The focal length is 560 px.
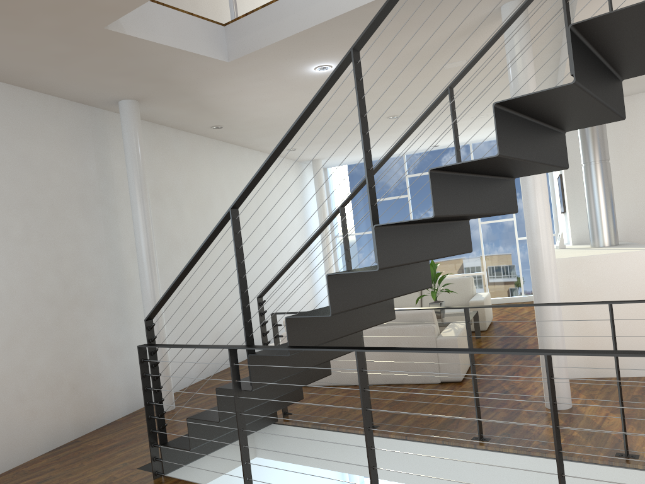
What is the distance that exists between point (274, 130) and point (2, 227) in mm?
3051

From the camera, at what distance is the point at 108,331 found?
13.9ft

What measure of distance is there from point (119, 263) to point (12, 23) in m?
2.03

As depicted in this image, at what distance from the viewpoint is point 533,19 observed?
358cm

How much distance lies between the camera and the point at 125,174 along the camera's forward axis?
4.60m

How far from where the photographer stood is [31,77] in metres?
3.57

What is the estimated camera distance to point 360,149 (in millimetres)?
7698

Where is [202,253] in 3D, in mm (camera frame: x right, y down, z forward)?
(-583, -14, 2713)

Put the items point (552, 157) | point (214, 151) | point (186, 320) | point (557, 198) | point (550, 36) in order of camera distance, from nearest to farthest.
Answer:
point (552, 157), point (550, 36), point (186, 320), point (214, 151), point (557, 198)

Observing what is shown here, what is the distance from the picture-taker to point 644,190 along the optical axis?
525 centimetres

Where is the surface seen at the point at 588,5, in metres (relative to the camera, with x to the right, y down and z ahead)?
(1.39, -1.31, 2.92)

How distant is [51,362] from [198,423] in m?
1.58

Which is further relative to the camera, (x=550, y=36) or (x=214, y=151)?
(x=214, y=151)

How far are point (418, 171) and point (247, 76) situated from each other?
5.01 metres

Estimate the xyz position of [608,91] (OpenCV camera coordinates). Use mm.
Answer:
(1055, -609, 2062)

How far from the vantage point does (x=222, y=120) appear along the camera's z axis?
5.20 meters

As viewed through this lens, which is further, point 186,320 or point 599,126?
point 186,320

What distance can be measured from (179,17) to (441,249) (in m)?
2.19

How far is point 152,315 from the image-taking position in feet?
9.70

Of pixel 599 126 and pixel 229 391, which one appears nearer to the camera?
pixel 229 391

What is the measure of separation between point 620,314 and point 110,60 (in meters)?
3.69

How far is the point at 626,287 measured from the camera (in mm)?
3752

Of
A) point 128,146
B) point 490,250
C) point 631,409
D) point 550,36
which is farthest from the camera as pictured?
point 490,250
